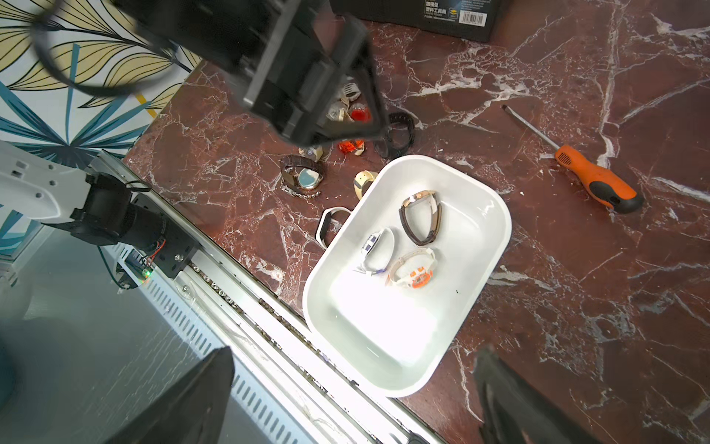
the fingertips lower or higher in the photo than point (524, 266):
lower
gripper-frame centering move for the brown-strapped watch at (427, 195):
10.4 cm right / 3.6 cm down
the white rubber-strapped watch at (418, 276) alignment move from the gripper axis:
8.4 cm right / 10.9 cm down
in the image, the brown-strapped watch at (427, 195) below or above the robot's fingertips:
above
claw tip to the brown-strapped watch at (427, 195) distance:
27.5 cm
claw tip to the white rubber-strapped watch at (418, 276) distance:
23.0 cm
